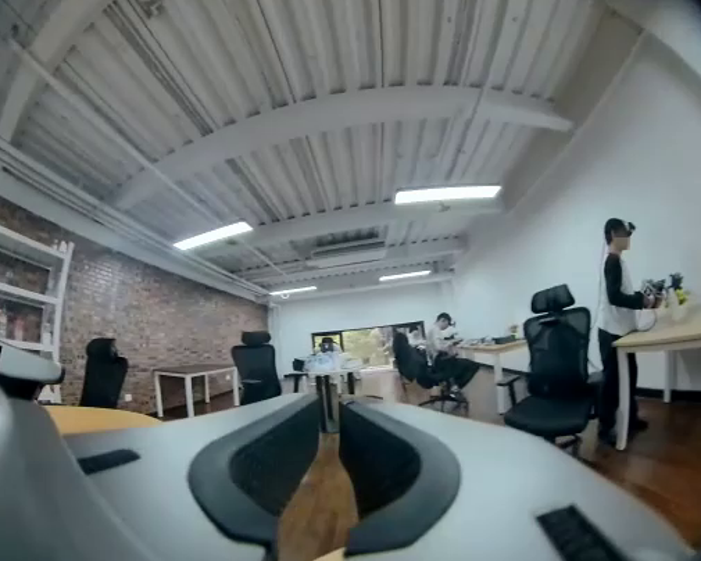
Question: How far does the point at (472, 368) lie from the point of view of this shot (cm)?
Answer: 217.5 centimeters

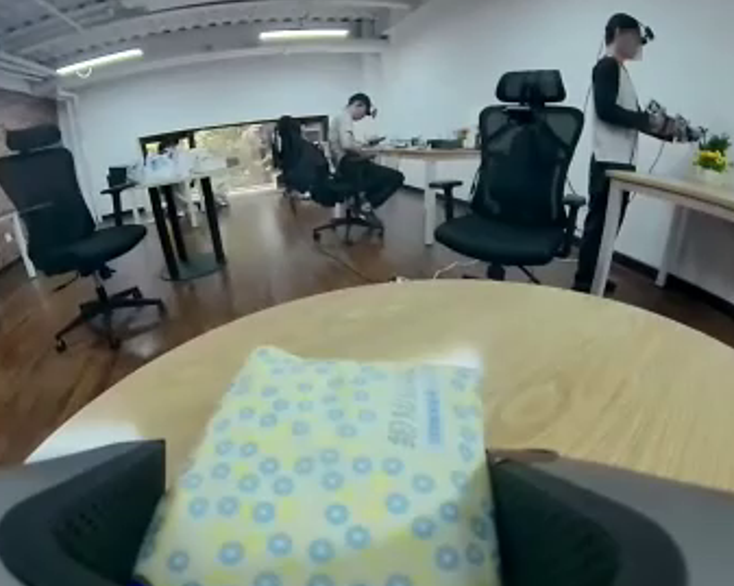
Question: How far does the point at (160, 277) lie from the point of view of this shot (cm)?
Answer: 206.1 centimeters

